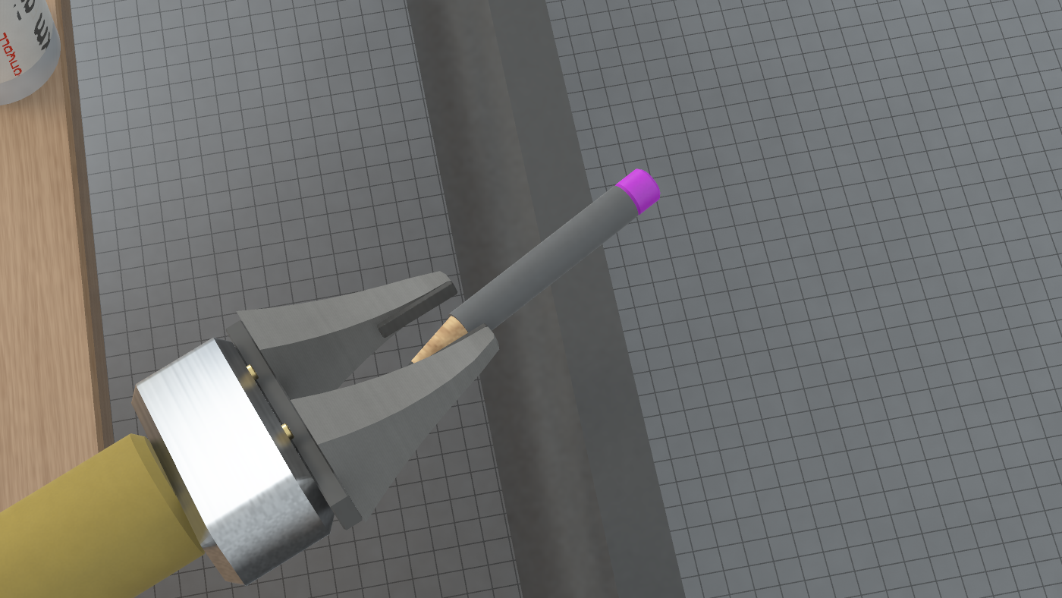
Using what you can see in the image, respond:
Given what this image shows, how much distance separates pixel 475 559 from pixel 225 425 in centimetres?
80.2

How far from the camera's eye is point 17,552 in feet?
1.855

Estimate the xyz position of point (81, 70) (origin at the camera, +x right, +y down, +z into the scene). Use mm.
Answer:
(-348, -177, 1563)

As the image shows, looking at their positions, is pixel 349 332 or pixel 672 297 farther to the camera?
pixel 672 297

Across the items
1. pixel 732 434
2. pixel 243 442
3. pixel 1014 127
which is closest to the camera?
pixel 243 442

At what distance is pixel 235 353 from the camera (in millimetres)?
613

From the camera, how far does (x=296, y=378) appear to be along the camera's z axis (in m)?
0.607

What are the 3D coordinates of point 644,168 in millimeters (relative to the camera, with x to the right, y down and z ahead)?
(85, -98, 1511)

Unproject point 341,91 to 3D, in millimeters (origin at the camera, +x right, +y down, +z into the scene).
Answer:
(-145, -159, 1549)

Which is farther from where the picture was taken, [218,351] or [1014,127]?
[1014,127]

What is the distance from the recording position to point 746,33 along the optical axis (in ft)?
5.140

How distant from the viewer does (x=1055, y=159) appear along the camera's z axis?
1508mm

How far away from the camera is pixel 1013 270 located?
146.5 centimetres

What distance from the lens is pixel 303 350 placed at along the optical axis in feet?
1.979

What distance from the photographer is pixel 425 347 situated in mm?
592

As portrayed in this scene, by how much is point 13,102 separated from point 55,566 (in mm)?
315

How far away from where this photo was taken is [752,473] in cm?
139.6

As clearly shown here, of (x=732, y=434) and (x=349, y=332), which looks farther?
(x=732, y=434)

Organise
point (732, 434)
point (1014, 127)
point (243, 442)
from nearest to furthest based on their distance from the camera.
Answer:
point (243, 442), point (732, 434), point (1014, 127)

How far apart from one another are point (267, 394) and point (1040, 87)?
1.066 metres

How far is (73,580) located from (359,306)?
0.118 meters

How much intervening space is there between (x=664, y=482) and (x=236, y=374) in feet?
2.694

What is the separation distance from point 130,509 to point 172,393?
1.87 inches
